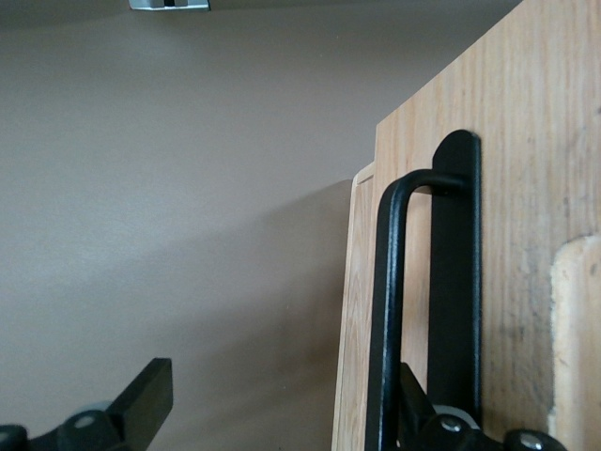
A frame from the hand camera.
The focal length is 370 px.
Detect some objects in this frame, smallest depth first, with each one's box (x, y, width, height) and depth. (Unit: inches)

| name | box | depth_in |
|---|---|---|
| wooden door | [332, 0, 269, 451] | 5.4 |
| metal bracket | [364, 131, 117, 320] | 6.2 |

